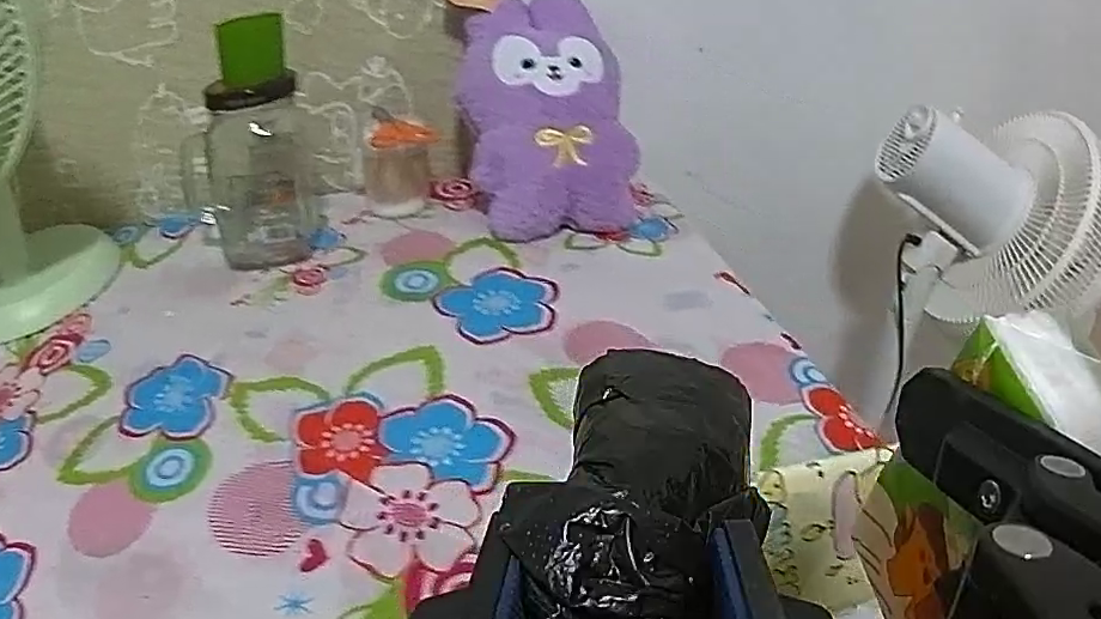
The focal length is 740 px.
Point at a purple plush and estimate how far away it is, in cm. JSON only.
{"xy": [536, 89], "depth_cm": 55.5}
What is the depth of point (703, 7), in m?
0.670
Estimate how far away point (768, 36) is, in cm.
70.8
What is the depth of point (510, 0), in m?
0.593
